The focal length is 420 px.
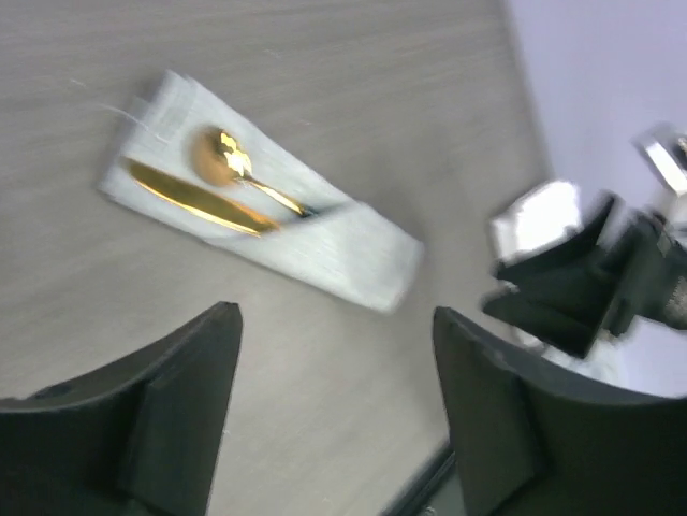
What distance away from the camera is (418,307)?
1.510 ft

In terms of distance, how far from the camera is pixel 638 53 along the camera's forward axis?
21.62 inches

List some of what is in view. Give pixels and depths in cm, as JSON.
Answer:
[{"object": "utensils", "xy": [218, 159], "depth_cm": 30.8}]

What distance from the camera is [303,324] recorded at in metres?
0.367

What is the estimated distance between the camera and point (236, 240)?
0.313 m

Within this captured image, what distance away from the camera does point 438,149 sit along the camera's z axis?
49.5cm

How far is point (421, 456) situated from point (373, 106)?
0.373 metres

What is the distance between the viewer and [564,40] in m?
0.600

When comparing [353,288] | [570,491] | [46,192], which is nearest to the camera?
[570,491]

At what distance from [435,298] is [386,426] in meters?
0.148

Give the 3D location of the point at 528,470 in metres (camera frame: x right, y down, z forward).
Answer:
(0.032, 0.036, 0.072)

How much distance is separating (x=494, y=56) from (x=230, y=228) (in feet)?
1.576

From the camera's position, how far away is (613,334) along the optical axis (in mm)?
297

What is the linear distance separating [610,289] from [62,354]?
1.156ft

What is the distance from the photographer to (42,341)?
0.826ft

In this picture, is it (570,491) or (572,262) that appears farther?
(572,262)

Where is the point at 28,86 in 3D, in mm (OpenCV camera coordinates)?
(-192, -106, 254)
